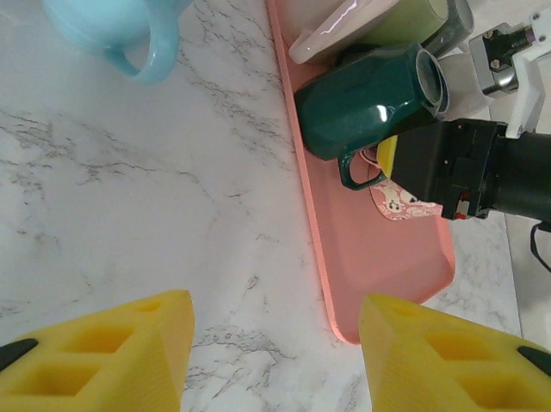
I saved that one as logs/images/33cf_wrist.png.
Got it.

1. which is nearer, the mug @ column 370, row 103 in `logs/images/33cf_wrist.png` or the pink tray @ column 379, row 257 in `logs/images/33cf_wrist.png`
the mug
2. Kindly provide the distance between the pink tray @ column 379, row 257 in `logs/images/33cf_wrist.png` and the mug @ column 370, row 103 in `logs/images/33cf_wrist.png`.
184 millimeters
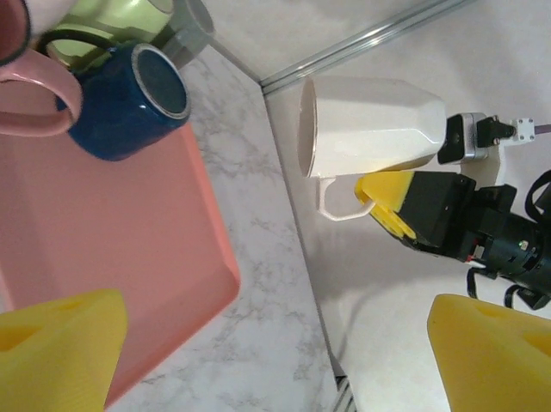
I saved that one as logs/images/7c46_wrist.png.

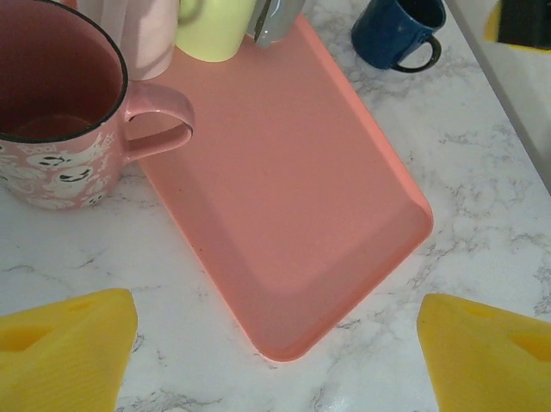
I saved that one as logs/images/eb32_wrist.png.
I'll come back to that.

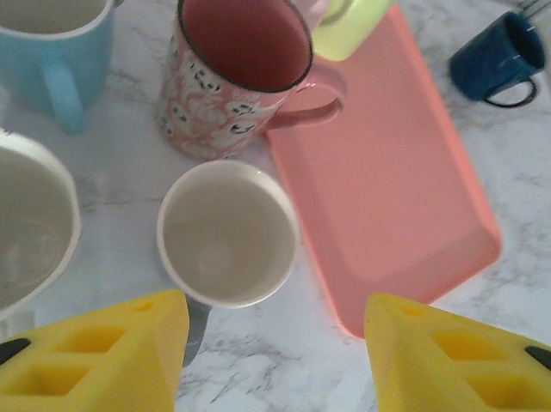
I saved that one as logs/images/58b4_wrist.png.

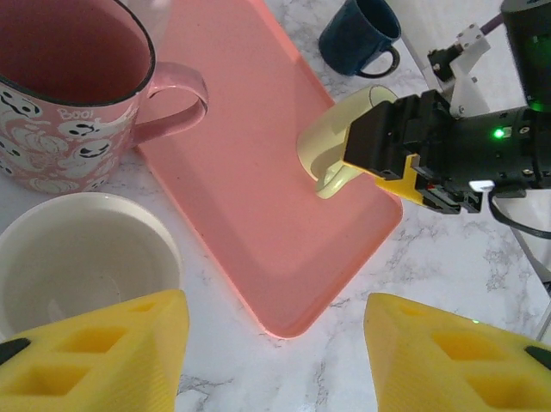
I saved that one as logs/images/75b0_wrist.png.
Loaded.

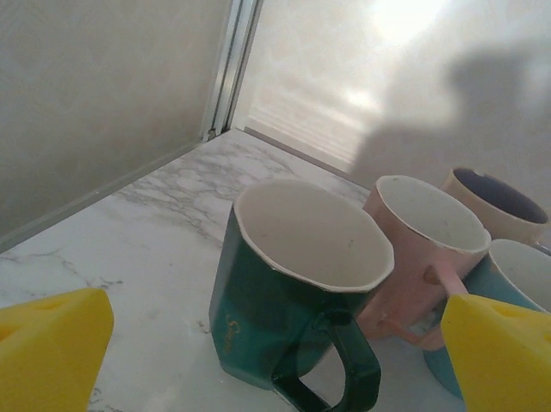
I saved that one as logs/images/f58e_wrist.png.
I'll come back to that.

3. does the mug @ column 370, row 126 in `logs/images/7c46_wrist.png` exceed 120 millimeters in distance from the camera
yes
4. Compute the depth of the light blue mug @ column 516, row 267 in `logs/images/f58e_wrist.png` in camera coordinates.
236 millimeters
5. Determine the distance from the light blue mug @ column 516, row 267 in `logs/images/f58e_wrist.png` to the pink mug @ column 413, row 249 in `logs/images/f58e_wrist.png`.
97 millimeters
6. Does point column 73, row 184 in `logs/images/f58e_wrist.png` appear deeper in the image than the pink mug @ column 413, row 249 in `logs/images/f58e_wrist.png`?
yes
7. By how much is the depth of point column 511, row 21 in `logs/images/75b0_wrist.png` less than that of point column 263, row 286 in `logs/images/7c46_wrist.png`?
370 millimeters
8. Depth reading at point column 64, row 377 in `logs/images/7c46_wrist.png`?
70 millimeters
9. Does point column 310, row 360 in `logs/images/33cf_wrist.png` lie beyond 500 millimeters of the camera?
no
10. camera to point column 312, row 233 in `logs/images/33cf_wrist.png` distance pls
318 millimeters
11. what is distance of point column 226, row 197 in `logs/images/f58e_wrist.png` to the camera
368 millimeters
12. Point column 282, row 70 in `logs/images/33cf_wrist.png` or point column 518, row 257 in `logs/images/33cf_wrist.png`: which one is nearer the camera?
point column 282, row 70 in `logs/images/33cf_wrist.png`
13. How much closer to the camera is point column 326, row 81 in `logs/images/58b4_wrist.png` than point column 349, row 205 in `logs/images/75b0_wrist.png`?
175 millimeters
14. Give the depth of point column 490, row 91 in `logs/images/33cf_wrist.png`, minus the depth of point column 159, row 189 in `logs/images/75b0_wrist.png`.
-59 millimeters
